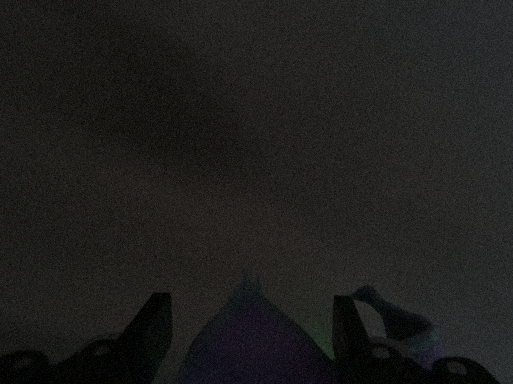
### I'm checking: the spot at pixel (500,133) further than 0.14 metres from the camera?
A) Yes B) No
A) Yes

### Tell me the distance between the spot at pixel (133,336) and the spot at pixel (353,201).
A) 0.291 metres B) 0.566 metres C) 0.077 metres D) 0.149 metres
A) 0.291 metres

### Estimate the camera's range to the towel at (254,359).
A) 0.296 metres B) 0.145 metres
B) 0.145 metres

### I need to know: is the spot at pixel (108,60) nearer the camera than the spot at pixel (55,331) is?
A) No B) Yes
B) Yes

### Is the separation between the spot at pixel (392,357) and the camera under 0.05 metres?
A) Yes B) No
B) No

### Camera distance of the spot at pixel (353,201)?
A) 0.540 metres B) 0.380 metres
B) 0.380 metres

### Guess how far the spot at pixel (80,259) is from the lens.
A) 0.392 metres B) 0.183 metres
A) 0.392 metres

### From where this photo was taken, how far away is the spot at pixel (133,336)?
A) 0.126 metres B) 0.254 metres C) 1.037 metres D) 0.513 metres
A) 0.126 metres

